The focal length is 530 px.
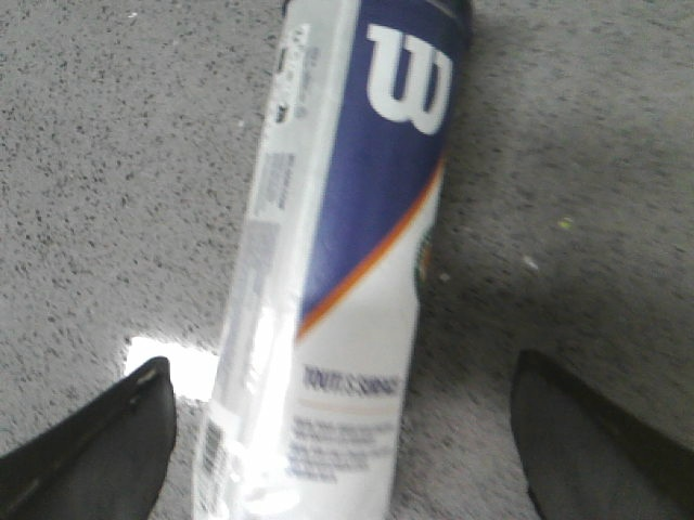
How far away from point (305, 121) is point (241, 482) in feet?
0.406

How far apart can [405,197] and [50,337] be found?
0.639 ft

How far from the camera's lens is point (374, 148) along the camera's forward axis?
0.595ft

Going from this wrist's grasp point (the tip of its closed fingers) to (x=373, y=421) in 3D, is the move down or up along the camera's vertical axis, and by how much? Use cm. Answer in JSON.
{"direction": "down", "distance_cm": 2.9}

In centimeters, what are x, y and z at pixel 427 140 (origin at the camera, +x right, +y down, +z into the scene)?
(3.0, -3.8, 19.0)

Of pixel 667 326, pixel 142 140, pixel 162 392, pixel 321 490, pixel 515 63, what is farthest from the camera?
pixel 142 140

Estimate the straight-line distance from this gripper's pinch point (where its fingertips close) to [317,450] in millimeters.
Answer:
71

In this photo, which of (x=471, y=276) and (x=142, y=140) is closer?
(x=471, y=276)

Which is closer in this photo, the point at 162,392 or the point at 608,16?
the point at 162,392

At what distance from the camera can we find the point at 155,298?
0.859 ft

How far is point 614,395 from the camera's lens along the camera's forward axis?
230 millimetres

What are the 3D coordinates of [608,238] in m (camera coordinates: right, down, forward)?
(0.117, -0.004, 0.237)

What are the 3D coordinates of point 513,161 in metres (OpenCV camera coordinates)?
(0.078, -0.039, 0.246)

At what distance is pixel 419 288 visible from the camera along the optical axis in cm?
20.0

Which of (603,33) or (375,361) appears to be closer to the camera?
(375,361)

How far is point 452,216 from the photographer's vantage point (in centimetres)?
24.7

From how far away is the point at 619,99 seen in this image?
9.58 inches

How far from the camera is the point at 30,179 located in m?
0.278

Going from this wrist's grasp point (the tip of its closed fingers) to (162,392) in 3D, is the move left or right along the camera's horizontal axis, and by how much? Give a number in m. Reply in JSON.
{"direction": "left", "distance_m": 0.038}

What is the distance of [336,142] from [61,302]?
17.5 cm

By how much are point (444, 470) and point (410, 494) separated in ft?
0.060

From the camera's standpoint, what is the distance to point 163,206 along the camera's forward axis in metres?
0.267

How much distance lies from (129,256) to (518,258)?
187mm

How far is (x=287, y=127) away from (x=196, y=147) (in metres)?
0.094

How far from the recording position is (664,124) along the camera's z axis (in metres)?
0.239

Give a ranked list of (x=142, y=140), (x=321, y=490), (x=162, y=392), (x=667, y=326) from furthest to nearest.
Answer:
(x=142, y=140)
(x=667, y=326)
(x=321, y=490)
(x=162, y=392)

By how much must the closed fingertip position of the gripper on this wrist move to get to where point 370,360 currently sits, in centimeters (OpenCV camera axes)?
(0.6, 0.7, 6.8)
